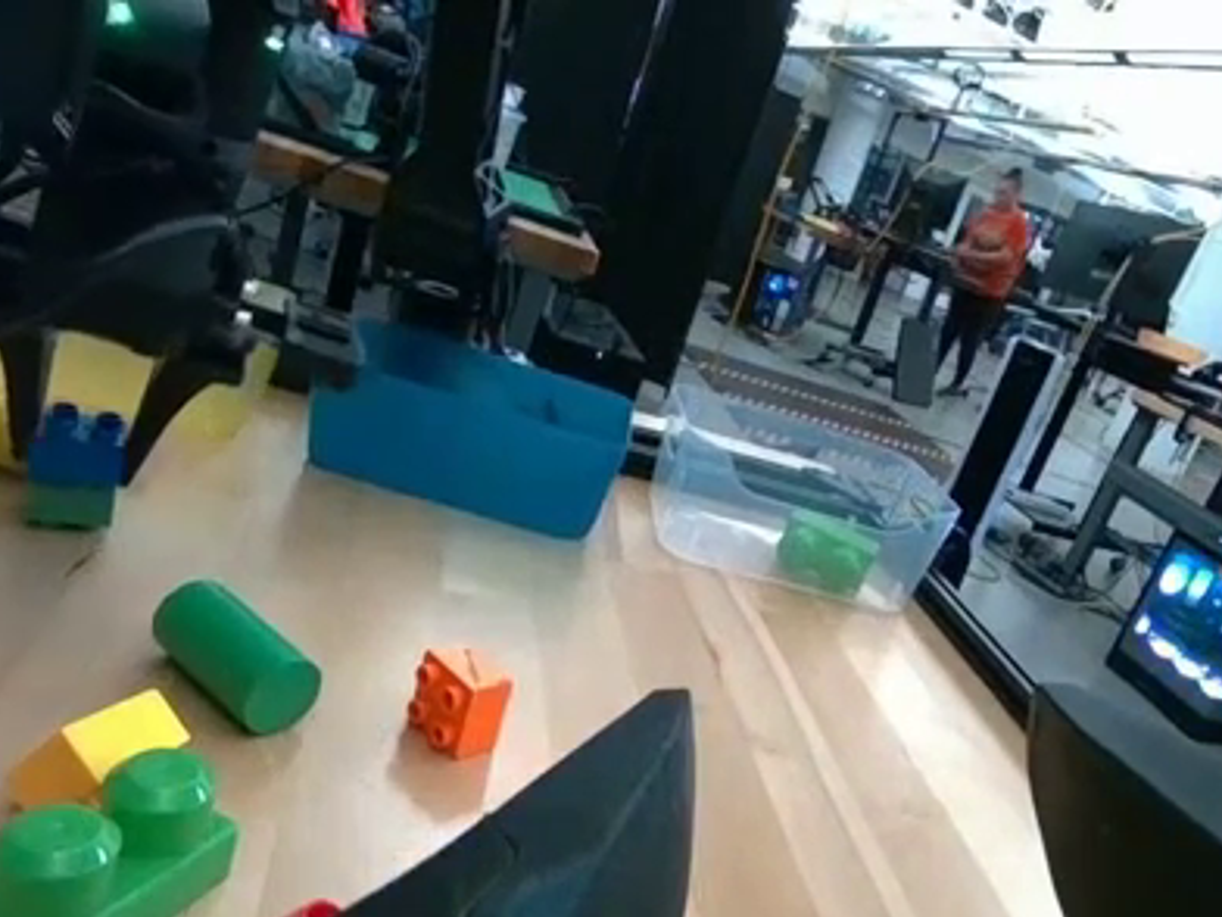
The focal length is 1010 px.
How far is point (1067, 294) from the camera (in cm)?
454.1
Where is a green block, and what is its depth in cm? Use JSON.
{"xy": [95, 874], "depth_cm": 24.2}
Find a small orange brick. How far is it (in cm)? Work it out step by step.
Location: (459, 700)
Opposite edges: (443, 754), (473, 652)
Apparent size = √((473 - 443)² + (754 - 652)²) = 106 px
Real size ≈ 3.9 cm
Distance = focal length × real size / apparent size = 1010 × 3.9 / 106 = 37.2 cm
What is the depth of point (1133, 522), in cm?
438.4
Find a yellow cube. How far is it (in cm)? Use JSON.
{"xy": [135, 728], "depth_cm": 28.9}
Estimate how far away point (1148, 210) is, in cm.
446.6
